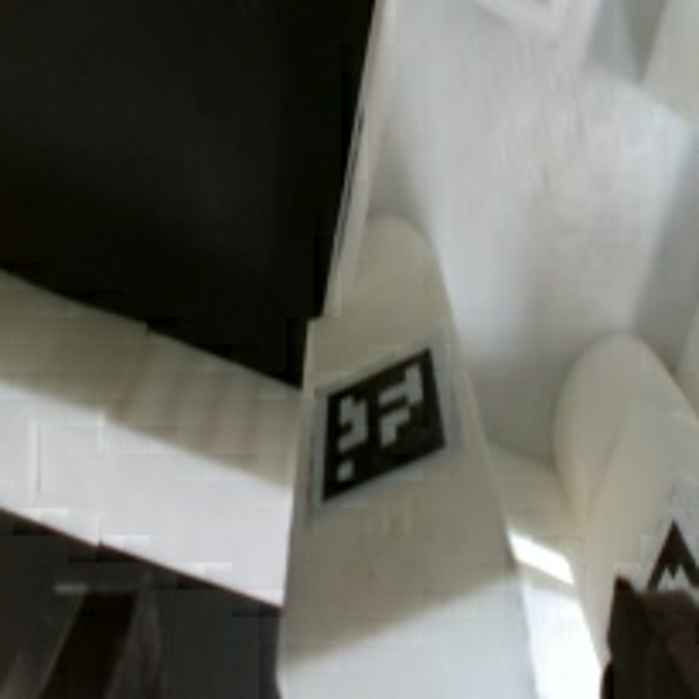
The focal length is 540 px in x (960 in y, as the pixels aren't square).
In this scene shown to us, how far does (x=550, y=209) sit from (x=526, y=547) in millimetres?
50

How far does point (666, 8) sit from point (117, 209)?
0.141 meters

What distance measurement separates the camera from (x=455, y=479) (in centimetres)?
7.8

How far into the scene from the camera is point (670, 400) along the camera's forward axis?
0.435ft

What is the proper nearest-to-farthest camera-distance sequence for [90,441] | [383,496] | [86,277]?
1. [383,496]
2. [90,441]
3. [86,277]

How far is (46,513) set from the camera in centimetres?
12.9

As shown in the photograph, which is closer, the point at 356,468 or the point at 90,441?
the point at 356,468

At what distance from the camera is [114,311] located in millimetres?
150

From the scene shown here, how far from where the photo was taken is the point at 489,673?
0.067 m

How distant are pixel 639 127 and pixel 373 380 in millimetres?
86

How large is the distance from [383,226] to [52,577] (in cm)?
12.3

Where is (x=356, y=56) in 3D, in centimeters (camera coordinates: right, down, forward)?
(0.2, -4.1, 13.4)

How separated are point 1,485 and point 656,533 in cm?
14.7

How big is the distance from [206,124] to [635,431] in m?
0.112

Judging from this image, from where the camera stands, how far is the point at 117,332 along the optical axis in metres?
0.145

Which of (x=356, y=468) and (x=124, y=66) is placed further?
(x=124, y=66)

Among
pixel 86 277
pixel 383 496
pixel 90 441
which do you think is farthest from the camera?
pixel 86 277

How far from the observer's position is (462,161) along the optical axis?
0.458 ft

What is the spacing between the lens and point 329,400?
10.2 cm

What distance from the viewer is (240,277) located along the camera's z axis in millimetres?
147

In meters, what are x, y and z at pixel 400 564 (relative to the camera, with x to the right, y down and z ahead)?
(0.007, 0.016, 0.072)

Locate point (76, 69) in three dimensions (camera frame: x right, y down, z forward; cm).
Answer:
(-6.8, -3.9, 13.4)
